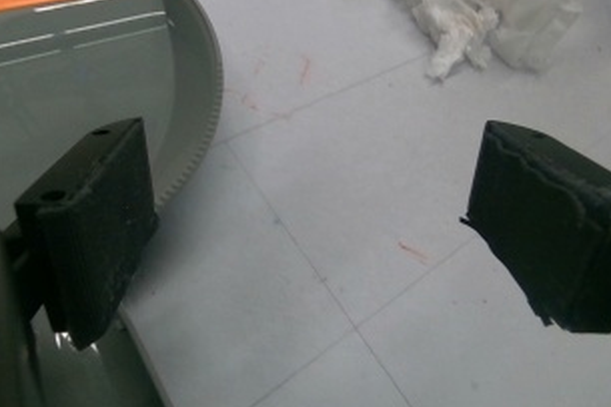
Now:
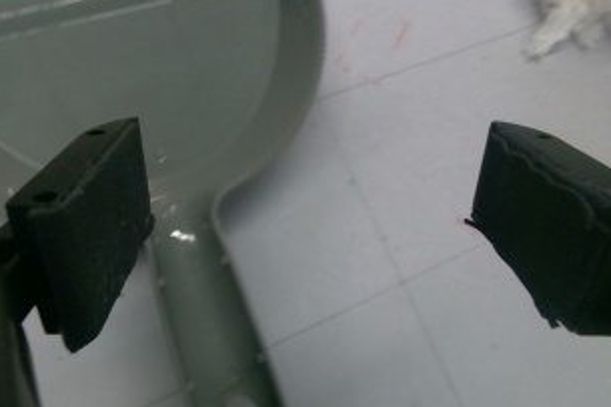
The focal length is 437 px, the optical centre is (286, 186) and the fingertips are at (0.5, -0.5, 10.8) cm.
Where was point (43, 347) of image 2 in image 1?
out of view
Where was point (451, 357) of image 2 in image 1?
out of view
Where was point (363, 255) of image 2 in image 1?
[304, 303]
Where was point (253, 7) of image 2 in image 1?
[145, 53]
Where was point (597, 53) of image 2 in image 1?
[492, 72]
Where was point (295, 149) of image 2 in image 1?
[207, 194]
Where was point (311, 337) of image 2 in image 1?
out of view
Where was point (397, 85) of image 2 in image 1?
[310, 117]
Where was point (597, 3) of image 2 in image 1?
[480, 23]
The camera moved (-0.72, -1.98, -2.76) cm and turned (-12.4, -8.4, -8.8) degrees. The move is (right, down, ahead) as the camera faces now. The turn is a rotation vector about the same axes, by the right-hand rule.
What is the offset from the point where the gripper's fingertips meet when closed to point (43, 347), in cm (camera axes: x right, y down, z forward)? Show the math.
In image 1: out of view, so can't triangulate
Estimated depth ~ 16.2 cm
Right of the camera = (x - centre x) * depth / focal length = (43 - 286) * 16.2 / 437 = -9.0 cm
Down from the camera = (y - centre y) * depth / focal length = (347 - 186) * 16.2 / 437 = 6.0 cm
Offset = (right, down, depth) - fingertips = (-9.0, 6.0, 16.2) - (0.5, -0.5, 10.8) = (-9.5, 6.5, 5.4) cm
Would the fingertips close on that exact spot? no
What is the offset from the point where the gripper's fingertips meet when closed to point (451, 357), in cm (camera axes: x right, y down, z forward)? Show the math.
In image 1: out of view, so can't triangulate
Estimated depth ~ 18.1 cm
Right of the camera = (x - centre x) * depth / focal length = (451 - 286) * 18.1 / 437 = 6.8 cm
Down from the camera = (y - centre y) * depth / focal length = (357 - 186) * 18.1 / 437 = 7.1 cm
Offset = (right, down, depth) - fingertips = (6.8, 7.1, 18.1) - (0.5, -0.5, 10.8) = (6.3, 7.6, 7.3) cm
Would the fingertips close on that exact spot? no
